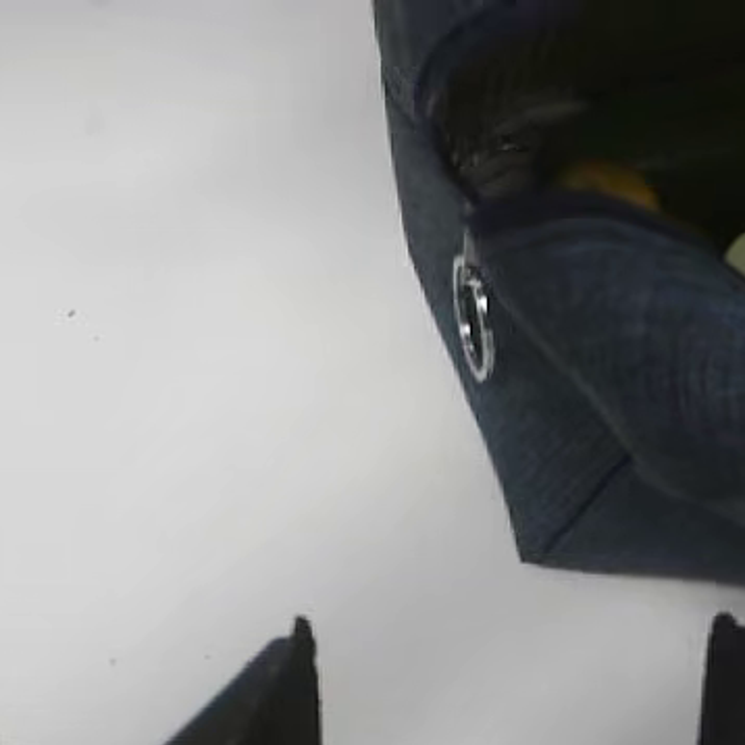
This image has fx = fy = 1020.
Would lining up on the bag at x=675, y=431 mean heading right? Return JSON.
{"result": true}
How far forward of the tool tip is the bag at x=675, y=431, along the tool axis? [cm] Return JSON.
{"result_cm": 3.3}
